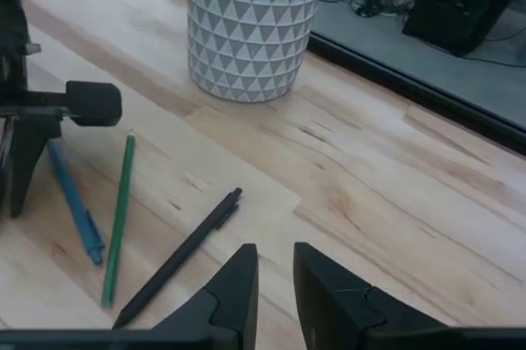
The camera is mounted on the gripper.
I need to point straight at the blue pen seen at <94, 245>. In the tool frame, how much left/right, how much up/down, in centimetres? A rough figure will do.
It's 12 centimeters left and 7 centimeters down in the gripper's frame.
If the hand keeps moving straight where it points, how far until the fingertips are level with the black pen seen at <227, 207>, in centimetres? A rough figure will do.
17 centimeters.
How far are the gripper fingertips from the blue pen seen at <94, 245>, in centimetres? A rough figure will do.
Close to 19 centimeters.
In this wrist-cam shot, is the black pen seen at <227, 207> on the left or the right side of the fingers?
Left!
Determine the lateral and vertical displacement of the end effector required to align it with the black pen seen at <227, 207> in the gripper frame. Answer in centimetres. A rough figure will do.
It's 2 centimeters left and 6 centimeters down.
